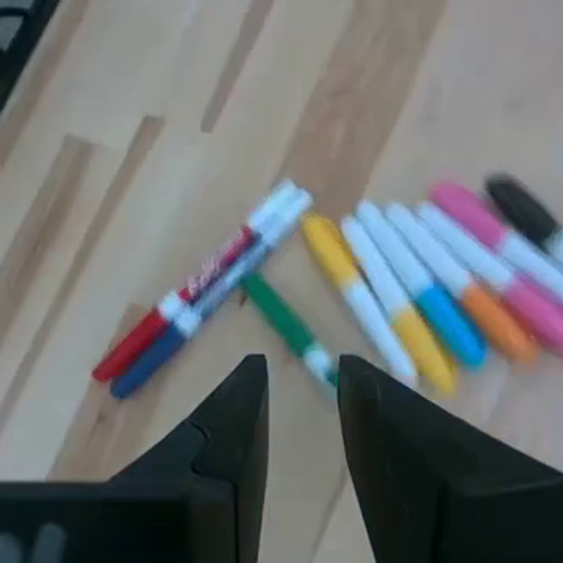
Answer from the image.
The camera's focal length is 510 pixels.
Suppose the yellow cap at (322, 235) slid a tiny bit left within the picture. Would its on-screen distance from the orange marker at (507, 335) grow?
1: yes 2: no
1: yes
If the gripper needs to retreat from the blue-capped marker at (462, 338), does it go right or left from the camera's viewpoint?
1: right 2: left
2: left
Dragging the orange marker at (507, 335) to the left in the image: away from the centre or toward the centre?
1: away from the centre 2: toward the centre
2: toward the centre
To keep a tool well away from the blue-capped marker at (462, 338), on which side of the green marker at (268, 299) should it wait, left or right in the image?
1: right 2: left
2: left
